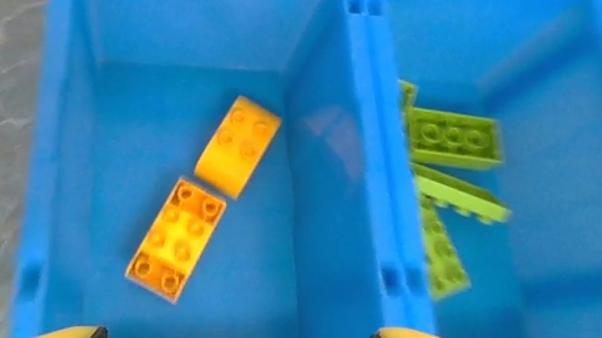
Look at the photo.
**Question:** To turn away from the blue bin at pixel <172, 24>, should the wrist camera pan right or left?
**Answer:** right

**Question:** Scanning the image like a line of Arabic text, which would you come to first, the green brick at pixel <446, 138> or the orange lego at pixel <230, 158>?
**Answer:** the green brick

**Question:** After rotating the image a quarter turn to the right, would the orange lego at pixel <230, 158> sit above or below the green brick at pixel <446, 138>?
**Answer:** above

